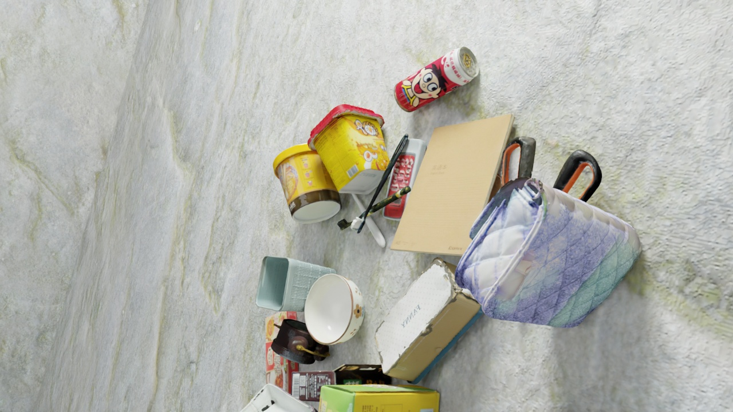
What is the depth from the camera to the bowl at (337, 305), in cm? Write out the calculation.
Opposite edges: (333, 273), (333, 344)
Actual span across the view ≈ 11.7 cm
Apparent span = 344 − 273 = 71 px
Focal length ≈ 530 px
Distance = focal length × actual span / apparent span = 530 × 11.7 / 71 = 87.3 cm
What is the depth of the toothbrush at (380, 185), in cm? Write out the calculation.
Opposite edges: (408, 135), (352, 229)
Actual span across the view ≈ 17.7 cm
Apparent span = √((408 − 352)² + (229 − 135)²) = 109 px
Distance = focal length × actual span / apparent span = 530 × 17.7 / 109 = 86.1 cm
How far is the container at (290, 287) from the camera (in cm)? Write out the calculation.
Opposite edges: (263, 257), (335, 273)
Actual span across the view ≈ 12.9 cm
Apparent span = √((335 − 263)² + (273 − 257)²) = 74 px
Distance = focal length × actual span / apparent span = 530 × 12.9 / 74 = 92.4 cm
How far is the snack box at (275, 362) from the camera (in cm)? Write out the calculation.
Opposite edges: (285, 311), (287, 392)
Actual span across the view ≈ 15.4 cm
Apparent span = √((287 − 285)² + (392 − 311)²) = 81 px
Distance = focal length × actual span / apparent span = 530 × 15.4 / 81 = 100.8 cm
